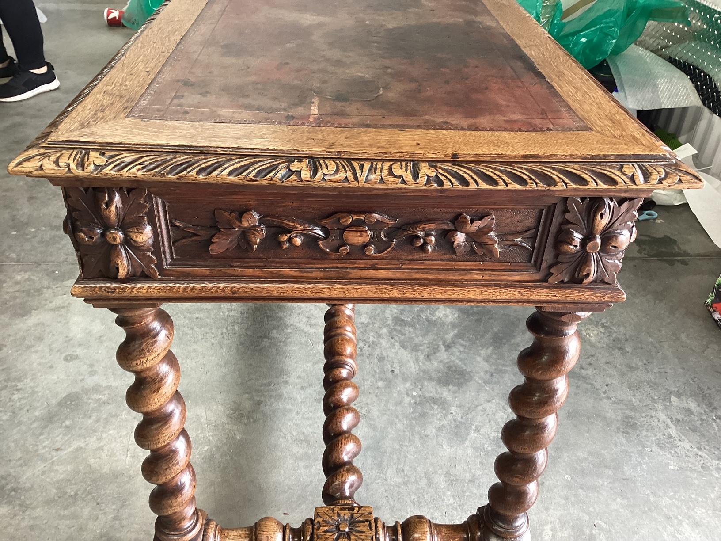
Question: How far does the camera sit from the barley twist leg at pixel <340, 407>? I need it in inches. Digits only.
Answer: 51

Question: What distance is there between the barley twist leg at pixel <340, 407> and the carved wooden garland at pixel <344, 172>? I need it in inches. Digits only.
Answer: 21

Question: Report the depth value at the carved wooden garland at pixel <344, 172>. I need it in inches. Digits only.
Answer: 33

